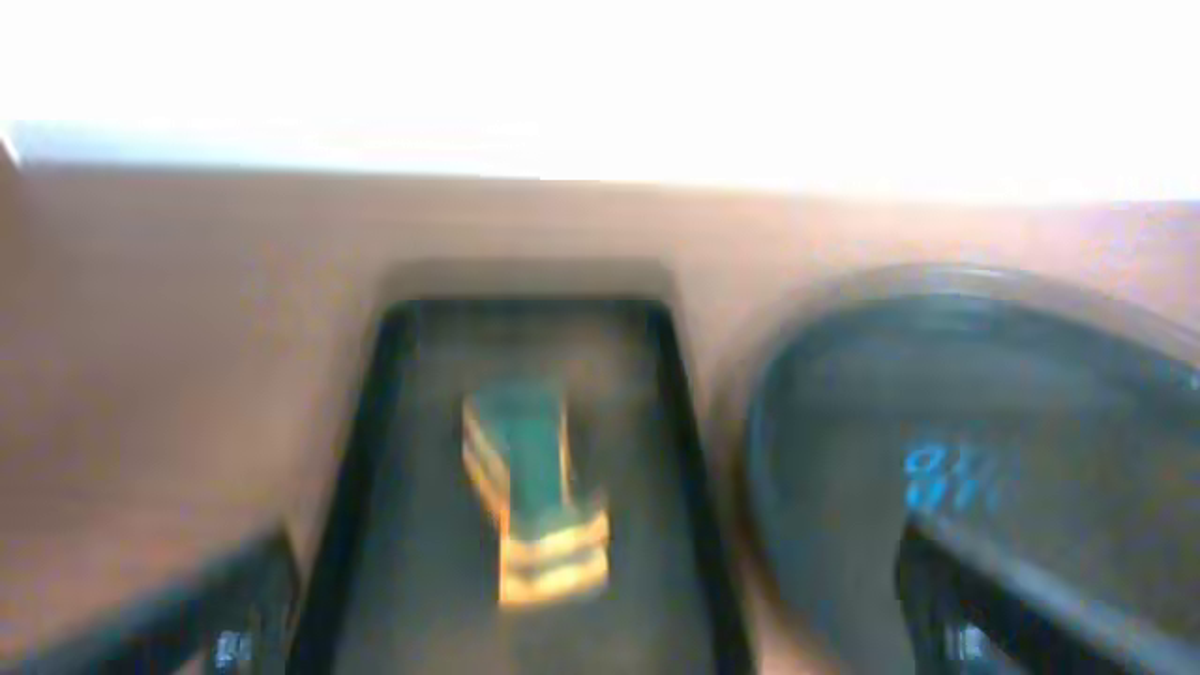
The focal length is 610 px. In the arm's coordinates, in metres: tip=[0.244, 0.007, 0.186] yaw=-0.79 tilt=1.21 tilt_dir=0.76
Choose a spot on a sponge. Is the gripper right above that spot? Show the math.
Sponge: pixel (535, 492)
Going straight down, the gripper lands: below the picture
Offset right in the picture ≈ -0.023 m
Offset up in the picture ≈ 0.109 m
Picture right, in the arm's axes = (cos(yaw), sin(yaw)) = (cos(-0.79), sin(-0.79)) = (0.704, -0.710)
Picture up, in the arm's axes = (-sin(yaw), cos(yaw)) = (0.710, 0.704)
Move = offset right * picture right + offset up * picture up = -0.023 * (0.704, -0.710) + 0.109 * (0.710, 0.704) = (0.061, 0.093) m
New position = tip + move = (0.244, 0.007) + (0.061, 0.093) = (0.305, 0.100) m
Distance to move = sqrt(0.061^2 + 0.093^2) = 0.111 m
Lined up (within 0.02 m)? 0.111 >= 0.02, so no
